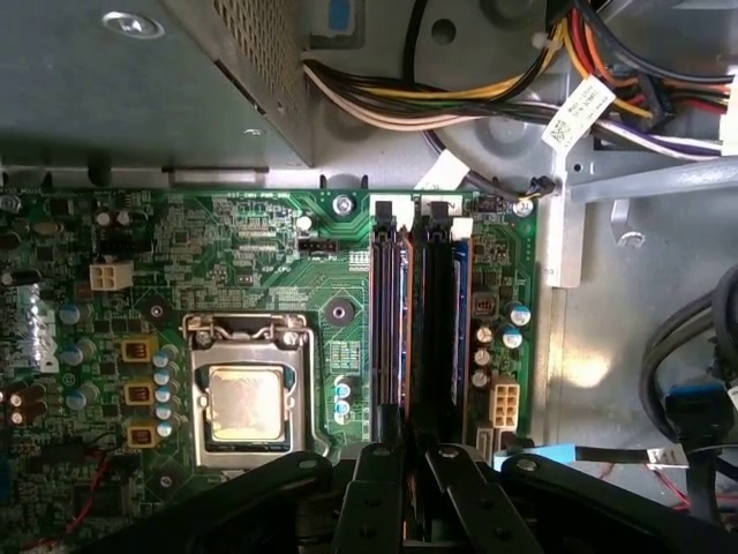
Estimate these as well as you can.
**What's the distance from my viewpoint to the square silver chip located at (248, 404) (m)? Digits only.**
0.187

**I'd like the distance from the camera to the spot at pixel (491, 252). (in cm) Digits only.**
18.5

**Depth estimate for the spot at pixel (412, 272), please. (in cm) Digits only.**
16.2

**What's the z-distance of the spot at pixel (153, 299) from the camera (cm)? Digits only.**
18.5

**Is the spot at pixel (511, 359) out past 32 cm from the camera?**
no

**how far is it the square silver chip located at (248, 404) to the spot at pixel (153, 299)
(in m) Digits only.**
0.058

